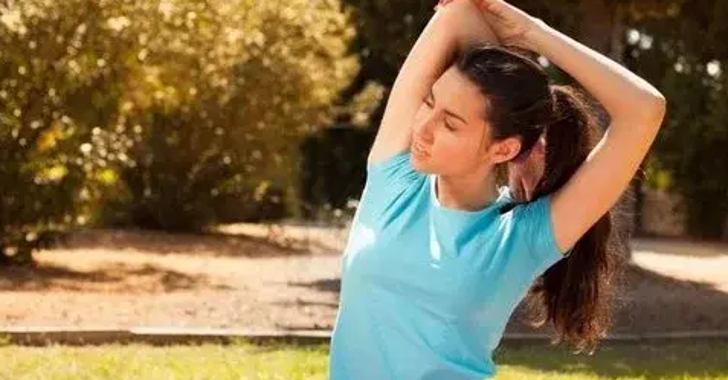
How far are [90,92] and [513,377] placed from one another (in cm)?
965

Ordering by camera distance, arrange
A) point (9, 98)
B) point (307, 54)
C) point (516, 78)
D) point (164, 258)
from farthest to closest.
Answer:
point (307, 54) → point (164, 258) → point (9, 98) → point (516, 78)

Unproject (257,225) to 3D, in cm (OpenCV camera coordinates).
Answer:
(-208, 68, 3025)

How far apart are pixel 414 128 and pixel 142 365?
6305 mm

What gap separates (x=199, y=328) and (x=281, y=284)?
5804 millimetres

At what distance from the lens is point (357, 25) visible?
63.5 feet

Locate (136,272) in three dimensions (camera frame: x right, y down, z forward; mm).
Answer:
(-2731, 990, 18658)

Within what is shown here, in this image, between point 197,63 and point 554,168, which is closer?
point 554,168

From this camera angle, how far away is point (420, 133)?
3.05 m

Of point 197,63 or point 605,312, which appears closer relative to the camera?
point 605,312

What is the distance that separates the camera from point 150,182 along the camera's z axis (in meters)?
26.3

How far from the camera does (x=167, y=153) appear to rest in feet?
85.4

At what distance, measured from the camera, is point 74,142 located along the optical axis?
17759 mm

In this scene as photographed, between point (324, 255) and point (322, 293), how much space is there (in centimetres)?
752

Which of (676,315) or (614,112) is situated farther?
(676,315)

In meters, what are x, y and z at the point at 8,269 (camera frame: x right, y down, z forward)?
(-4.01, 0.90, 17.51)

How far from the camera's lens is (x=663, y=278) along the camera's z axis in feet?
64.4

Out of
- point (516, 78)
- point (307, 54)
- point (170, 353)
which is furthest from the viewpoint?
point (307, 54)

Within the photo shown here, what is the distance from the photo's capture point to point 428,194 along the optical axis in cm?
308

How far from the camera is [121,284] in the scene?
16.7m

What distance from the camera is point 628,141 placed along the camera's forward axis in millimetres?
3088

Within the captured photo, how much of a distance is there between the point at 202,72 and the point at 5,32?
26.0ft

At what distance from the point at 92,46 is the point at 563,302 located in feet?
47.7
